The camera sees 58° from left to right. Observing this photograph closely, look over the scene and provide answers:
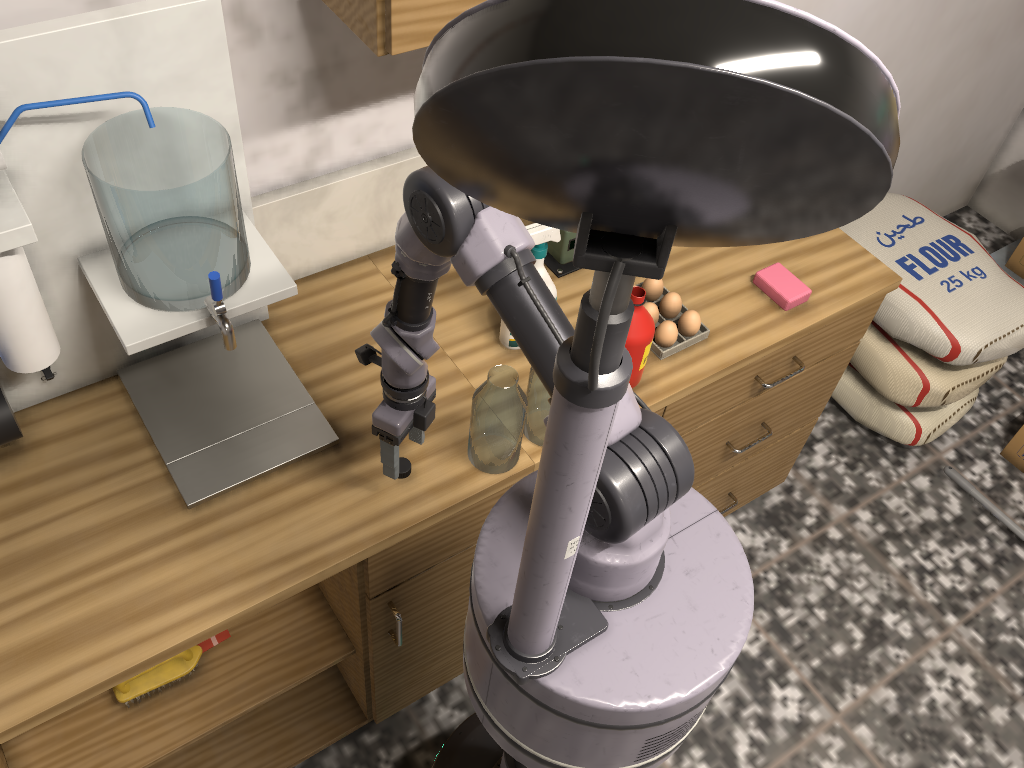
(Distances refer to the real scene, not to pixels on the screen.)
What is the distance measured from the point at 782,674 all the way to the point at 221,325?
1649 millimetres

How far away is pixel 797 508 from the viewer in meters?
2.610

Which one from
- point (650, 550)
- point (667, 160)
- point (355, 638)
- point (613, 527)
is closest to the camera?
point (667, 160)

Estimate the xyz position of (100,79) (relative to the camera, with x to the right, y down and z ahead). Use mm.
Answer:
(-548, -405, 1241)

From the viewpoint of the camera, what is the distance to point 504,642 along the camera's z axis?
1036 mm

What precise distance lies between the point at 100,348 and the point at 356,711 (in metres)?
0.973

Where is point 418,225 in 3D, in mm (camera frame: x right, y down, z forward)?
(-101, -171, 1006)

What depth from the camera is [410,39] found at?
1234 millimetres

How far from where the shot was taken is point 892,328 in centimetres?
253.1

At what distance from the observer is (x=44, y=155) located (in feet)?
4.161

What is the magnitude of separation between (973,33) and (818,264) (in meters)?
1.283

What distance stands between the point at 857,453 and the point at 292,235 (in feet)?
6.007

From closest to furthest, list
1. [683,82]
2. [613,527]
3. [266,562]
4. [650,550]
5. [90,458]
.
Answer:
1. [683,82]
2. [613,527]
3. [650,550]
4. [266,562]
5. [90,458]

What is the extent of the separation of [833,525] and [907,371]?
1.545ft

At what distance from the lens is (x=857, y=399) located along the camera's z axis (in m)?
2.759

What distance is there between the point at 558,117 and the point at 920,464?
8.555ft

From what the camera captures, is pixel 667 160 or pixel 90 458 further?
pixel 90 458

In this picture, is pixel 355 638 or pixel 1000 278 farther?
pixel 1000 278

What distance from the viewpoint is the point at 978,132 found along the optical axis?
3.216m

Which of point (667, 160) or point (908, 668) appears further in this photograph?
point (908, 668)

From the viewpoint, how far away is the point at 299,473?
4.955 ft

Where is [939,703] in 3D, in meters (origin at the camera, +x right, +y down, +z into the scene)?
(1.041, 0.778, 2.270)

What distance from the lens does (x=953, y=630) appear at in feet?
7.886
